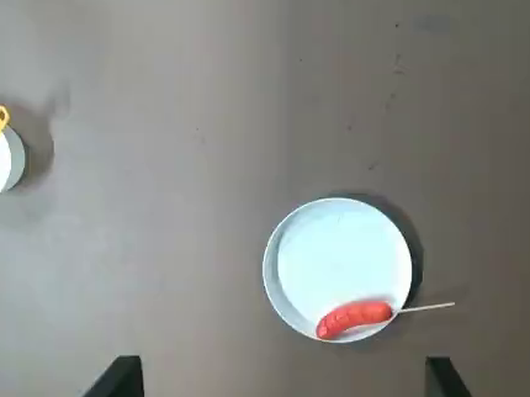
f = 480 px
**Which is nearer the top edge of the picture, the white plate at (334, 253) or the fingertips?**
the white plate at (334, 253)

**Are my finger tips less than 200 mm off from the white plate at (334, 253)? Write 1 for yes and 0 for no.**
0

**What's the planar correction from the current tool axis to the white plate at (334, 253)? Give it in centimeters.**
right: 3.3 cm, then down: 7.1 cm

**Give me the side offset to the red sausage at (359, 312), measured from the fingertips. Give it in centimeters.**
right: 6.3 cm

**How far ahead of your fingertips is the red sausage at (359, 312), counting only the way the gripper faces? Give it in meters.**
0.419 m

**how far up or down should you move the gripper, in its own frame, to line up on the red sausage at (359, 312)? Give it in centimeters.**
down: 14.0 cm

